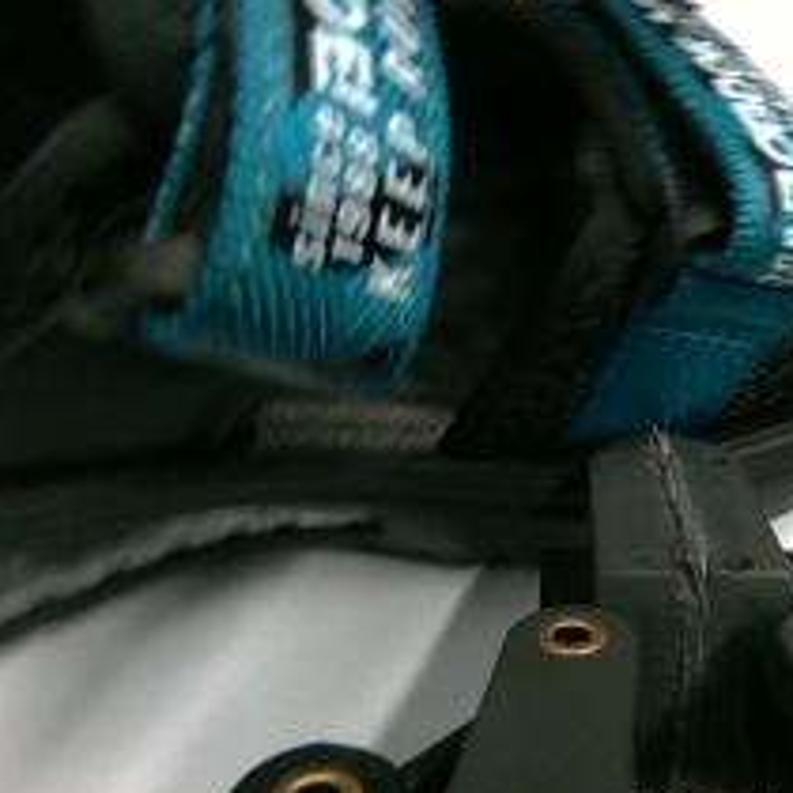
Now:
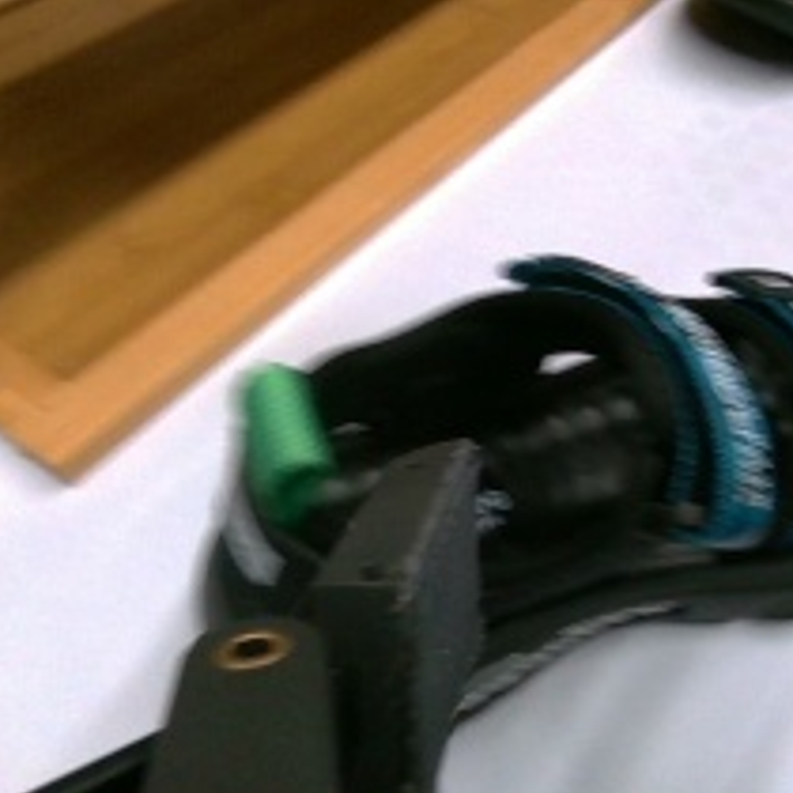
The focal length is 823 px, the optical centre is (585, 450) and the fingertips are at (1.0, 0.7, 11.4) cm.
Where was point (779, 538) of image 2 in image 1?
[561, 422]
